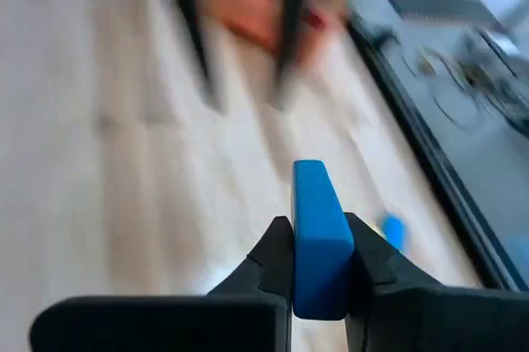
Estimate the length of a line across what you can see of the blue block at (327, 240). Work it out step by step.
True size ≈ 1.5 cm
Edge pixels: (294, 240), (353, 240)
Size in the image = 353 − 294 = 59 px
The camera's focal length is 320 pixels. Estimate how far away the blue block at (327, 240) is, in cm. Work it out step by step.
Distance from the camera = focal length × true size ÷ size in the image = 320 × 1.5 ÷ 59 = 8.1 cm
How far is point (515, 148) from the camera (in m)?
2.437
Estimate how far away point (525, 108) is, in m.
2.816
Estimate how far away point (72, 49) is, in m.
0.352
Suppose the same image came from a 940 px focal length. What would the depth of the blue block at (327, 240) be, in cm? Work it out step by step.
Distance from the camera = focal length × true size ÷ size in the image = 940 × 1.5 ÷ 59 = 23.9 cm
